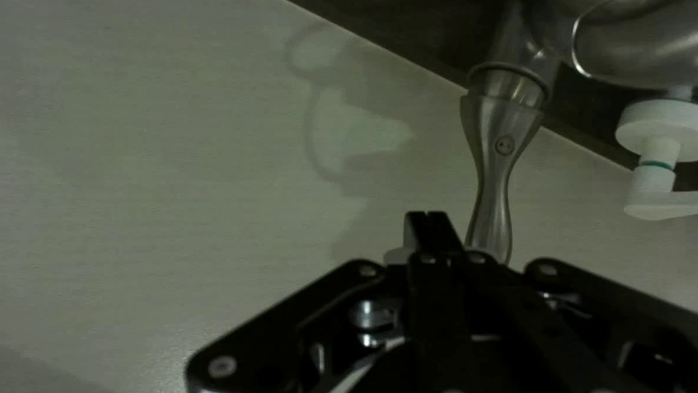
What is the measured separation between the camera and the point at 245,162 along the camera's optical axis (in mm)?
357

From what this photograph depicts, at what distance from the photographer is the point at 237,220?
0.357 metres

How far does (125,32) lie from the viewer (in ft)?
1.141

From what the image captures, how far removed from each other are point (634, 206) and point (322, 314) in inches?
10.48

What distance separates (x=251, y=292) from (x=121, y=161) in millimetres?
150

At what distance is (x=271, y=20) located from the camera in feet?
1.178

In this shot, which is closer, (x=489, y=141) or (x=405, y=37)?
(x=489, y=141)

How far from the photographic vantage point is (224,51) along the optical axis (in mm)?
356

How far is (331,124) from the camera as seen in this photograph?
363mm

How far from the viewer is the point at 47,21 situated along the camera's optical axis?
1.121 ft

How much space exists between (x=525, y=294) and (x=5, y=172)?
401 mm

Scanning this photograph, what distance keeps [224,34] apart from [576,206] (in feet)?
1.108

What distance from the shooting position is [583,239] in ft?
1.256

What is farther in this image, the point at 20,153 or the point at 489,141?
the point at 20,153

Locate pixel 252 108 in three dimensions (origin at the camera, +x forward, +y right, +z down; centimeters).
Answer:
(35.7, -8.0, -7.3)

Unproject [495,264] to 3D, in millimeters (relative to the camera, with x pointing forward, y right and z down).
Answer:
(125, 43, 20)

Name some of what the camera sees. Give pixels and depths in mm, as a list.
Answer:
- lever handle (491,180): 247 mm
